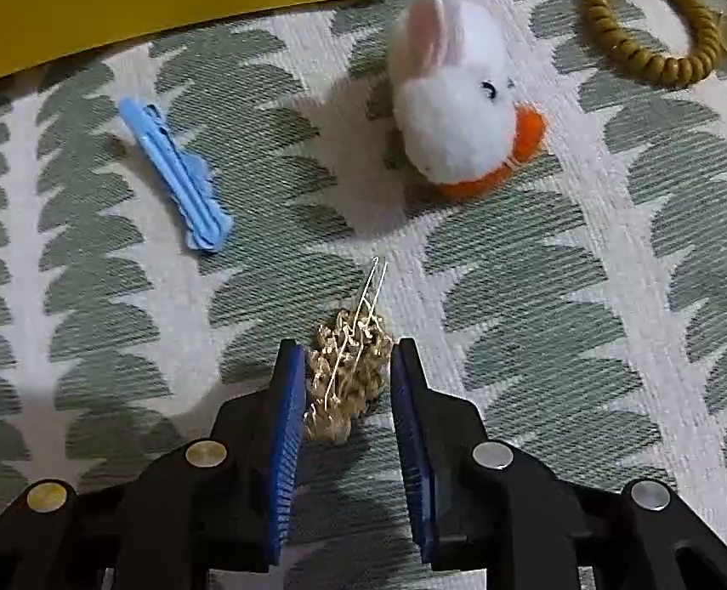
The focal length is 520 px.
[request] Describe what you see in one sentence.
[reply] My open gripper is around a small gold ornament with two thin prongs on a green and white patterned cloth, with a light blue clip, a fluffy white toy with orange parts, a brownish-yellow beaded band and a yellow object nearby.
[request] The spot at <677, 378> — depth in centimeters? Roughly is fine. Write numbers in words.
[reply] thirteen centimetres
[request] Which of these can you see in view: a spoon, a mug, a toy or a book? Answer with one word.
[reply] Toy
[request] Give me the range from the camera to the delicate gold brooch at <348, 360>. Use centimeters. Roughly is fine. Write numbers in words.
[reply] thirteen centimetres
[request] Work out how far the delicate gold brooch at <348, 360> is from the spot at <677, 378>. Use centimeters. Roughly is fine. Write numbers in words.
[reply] nine centimetres
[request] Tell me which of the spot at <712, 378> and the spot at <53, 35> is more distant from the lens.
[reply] the spot at <53, 35>
